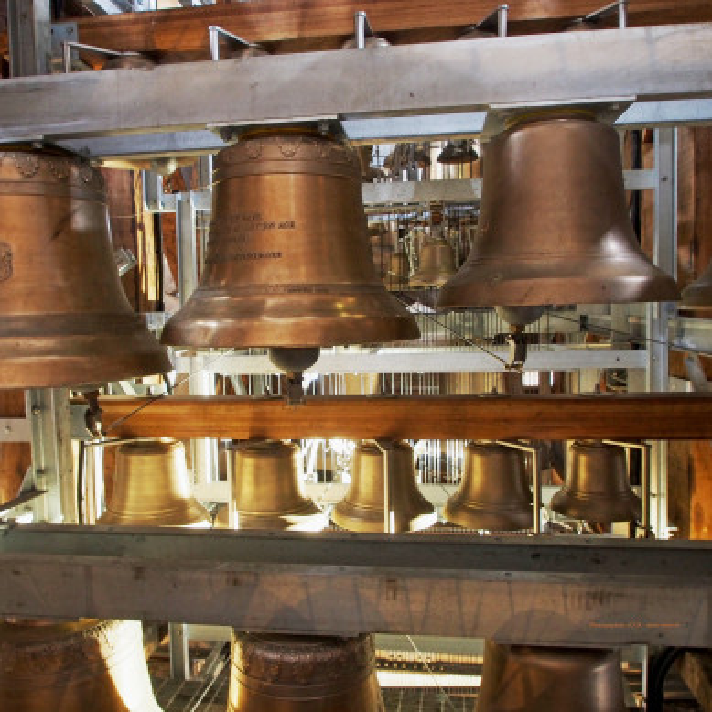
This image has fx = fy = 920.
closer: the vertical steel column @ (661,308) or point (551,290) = Point (551,290)
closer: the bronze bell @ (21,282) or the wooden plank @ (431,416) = The bronze bell
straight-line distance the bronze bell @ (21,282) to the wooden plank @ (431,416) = 1.27 metres
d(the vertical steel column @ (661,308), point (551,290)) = 1.92 metres
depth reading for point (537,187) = 1.85 metres
